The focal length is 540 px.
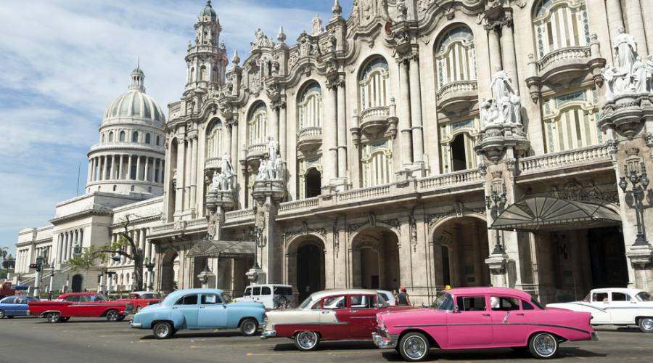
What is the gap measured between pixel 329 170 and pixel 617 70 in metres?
18.9

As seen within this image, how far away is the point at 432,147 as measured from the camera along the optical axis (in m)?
31.7

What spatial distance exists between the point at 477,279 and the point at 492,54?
12.6 meters

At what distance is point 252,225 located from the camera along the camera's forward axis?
3994cm

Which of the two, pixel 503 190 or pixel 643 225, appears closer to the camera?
pixel 643 225

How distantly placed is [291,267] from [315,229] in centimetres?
353

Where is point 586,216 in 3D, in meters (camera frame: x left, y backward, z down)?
(-9.87, -20.59, 1.34)

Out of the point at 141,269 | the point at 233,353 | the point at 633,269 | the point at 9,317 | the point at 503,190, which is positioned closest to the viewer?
the point at 233,353

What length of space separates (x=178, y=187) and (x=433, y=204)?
29044 mm

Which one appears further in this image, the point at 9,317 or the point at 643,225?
the point at 9,317

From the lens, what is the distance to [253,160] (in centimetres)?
4328

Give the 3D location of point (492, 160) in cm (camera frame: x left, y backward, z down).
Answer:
(-790, -2588, -99)

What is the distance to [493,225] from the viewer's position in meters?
22.8

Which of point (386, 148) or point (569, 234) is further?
point (386, 148)

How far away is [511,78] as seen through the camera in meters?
28.8

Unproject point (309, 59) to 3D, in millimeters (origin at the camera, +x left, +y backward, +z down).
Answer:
(1258, -40031, -9017)

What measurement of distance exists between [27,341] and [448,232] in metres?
21.1

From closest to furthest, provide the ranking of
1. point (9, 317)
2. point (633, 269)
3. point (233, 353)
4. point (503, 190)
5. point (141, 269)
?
point (233, 353) → point (633, 269) → point (503, 190) → point (9, 317) → point (141, 269)

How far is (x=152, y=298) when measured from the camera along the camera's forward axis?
105ft

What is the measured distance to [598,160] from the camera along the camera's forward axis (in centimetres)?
2270

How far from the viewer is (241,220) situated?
40.4 m

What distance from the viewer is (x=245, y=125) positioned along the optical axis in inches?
1780

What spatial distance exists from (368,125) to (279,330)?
70.0ft
